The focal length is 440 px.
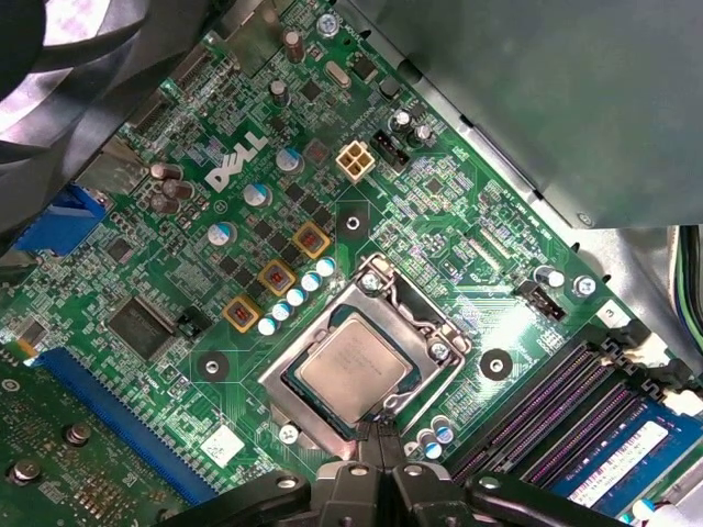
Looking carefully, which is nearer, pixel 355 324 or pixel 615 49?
pixel 615 49

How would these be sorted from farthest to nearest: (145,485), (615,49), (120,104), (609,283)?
(609,283) → (145,485) → (120,104) → (615,49)

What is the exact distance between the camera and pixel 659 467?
5.33 inches

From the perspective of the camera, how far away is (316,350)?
15.8 cm

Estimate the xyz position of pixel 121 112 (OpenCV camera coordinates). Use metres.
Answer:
(-0.057, -0.039, 0.107)

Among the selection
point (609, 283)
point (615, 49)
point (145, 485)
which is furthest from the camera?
point (609, 283)

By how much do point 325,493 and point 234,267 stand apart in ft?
0.295

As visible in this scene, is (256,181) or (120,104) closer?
(120,104)

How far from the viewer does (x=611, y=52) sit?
0.284 feet

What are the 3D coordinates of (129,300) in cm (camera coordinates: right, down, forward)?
(-8.4, 1.2, 16.2)

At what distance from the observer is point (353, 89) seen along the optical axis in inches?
6.19

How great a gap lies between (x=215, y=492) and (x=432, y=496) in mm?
106

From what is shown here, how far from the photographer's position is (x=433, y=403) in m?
0.164

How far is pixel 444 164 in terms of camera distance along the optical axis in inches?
6.25

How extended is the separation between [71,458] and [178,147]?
0.357ft

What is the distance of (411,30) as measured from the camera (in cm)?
14.3

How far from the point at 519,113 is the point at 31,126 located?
0.435 ft

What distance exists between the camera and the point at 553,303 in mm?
152

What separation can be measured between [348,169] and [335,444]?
0.100 metres

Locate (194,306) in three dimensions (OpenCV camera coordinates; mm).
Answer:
(-59, 14, 162)

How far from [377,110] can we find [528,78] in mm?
58

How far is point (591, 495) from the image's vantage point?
0.472ft

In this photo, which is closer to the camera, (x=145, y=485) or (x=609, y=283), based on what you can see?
(x=145, y=485)
